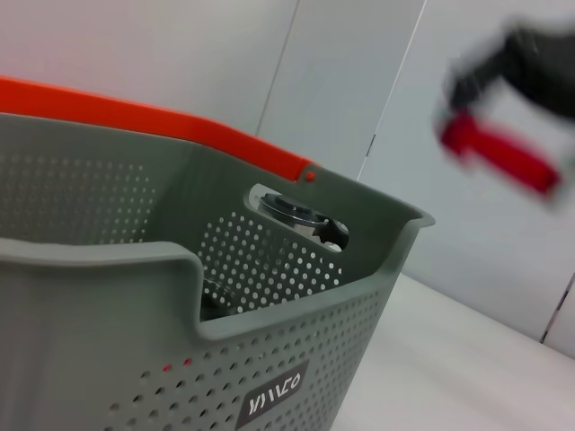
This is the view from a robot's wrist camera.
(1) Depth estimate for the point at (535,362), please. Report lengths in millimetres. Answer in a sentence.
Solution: From the lens, the point at (535,362) is about 749 millimetres away.
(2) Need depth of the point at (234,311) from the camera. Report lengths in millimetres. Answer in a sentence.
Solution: The point at (234,311) sits 483 millimetres from the camera.
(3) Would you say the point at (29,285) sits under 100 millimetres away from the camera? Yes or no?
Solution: No.
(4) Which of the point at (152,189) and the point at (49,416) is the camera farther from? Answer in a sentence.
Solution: Out of the point at (152,189) and the point at (49,416), the one further from the camera is the point at (152,189).
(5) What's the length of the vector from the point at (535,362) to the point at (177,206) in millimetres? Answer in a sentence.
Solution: The estimated distance from the point at (177,206) to the point at (535,362) is 541 millimetres.
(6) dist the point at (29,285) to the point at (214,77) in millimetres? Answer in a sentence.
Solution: The vector from the point at (29,285) to the point at (214,77) has a length of 452 millimetres.
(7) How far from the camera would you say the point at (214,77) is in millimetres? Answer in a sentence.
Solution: As far as I can tell, the point at (214,77) is 565 millimetres from the camera.
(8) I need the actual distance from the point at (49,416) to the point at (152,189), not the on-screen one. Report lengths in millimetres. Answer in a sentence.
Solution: The vector from the point at (49,416) to the point at (152,189) has a length of 341 millimetres.
